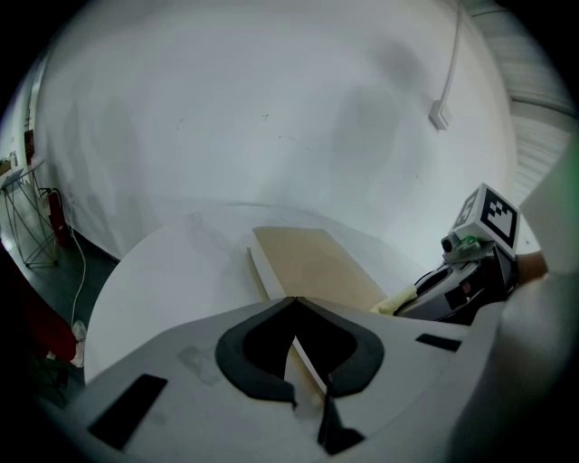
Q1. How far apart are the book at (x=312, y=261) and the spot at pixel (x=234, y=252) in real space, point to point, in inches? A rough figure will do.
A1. They're about 4 inches apart.

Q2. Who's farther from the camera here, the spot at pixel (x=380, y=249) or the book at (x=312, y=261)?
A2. I think the spot at pixel (x=380, y=249).

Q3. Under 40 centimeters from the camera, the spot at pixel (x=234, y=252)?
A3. Yes

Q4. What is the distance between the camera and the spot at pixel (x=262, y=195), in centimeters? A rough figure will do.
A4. Around 41 centimeters.

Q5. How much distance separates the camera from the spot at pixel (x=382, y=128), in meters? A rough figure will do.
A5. Roughly 0.31 meters.

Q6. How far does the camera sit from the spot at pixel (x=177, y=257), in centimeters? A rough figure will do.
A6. The spot at pixel (x=177, y=257) sits about 14 centimeters away.

